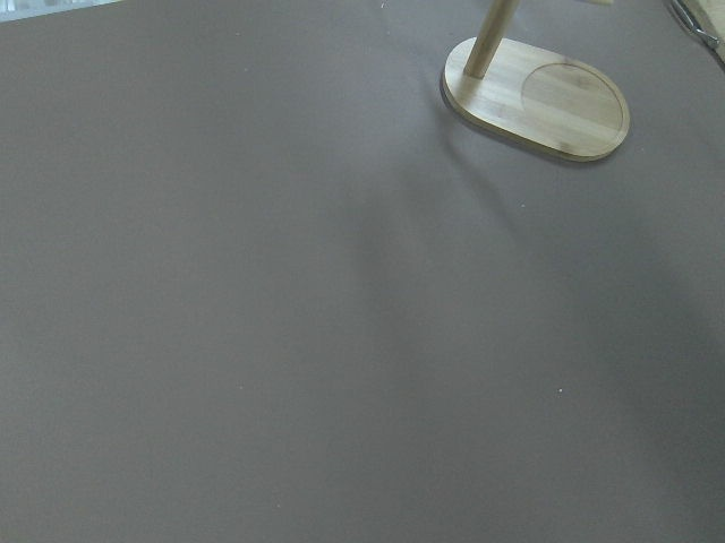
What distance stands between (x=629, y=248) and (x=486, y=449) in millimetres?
261

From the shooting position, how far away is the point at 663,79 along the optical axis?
2.091ft

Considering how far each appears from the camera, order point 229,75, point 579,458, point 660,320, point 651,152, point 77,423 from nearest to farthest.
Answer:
1. point 77,423
2. point 579,458
3. point 660,320
4. point 229,75
5. point 651,152

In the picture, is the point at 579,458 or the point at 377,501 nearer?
the point at 377,501

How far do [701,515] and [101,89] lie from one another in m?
0.68

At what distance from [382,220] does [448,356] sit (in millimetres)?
146

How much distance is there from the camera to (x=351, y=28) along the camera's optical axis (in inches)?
23.69

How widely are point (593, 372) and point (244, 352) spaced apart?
315 mm

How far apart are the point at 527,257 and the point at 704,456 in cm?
23.5

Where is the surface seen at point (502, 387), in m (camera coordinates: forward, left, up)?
(0.468, -0.124, -0.100)

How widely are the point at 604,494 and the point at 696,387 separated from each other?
0.471 feet

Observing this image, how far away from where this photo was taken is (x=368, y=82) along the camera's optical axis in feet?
1.89

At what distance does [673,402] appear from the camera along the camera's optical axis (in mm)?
484

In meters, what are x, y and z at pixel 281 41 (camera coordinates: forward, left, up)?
(0.581, 0.090, 0.258)

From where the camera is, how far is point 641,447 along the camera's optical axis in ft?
1.52

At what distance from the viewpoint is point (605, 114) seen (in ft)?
1.95

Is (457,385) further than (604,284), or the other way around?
(604,284)

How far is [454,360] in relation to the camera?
0.47 meters

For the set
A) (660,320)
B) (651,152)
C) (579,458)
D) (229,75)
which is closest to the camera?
(579,458)

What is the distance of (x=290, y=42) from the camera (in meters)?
0.58

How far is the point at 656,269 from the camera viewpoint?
21.05 inches

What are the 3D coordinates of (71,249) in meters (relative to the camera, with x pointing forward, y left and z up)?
(0.463, 0.256, 0.022)

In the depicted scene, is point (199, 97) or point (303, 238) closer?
point (303, 238)
